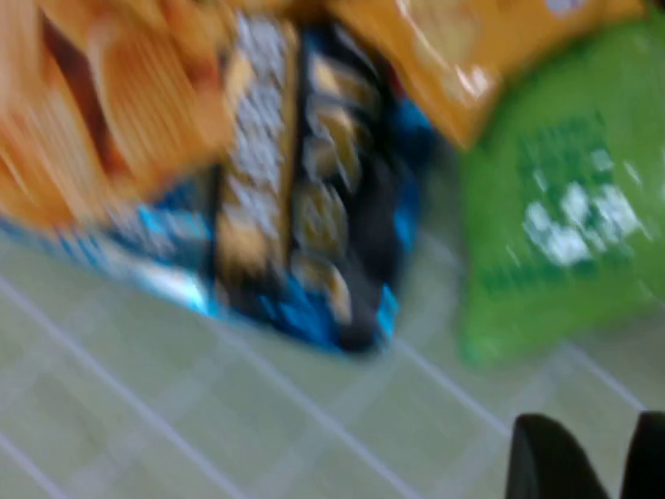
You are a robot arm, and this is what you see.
Point (298, 370) is how far from the camera, in centimeters? Leave out the unit. -> 26.6
What's the depth to point (349, 145), in centimeters? Leave out the unit. -> 25.7
Who's farther from the camera here, point (640, 326) or point (635, 133)? -> point (640, 326)
How far from the camera would you say point (65, 106) is, in centimeters? Leave out the unit. -> 23.6
Quick sanity check: point (339, 290) more than 10 centimetres out from the camera? Answer yes or no. -> yes
Find the depth of point (38, 480). Answer in centimeters. Leave out the unit. -> 24.9
What distance separates point (65, 106) from point (349, 145), in centimeters? Leave out the unit. -> 9.6
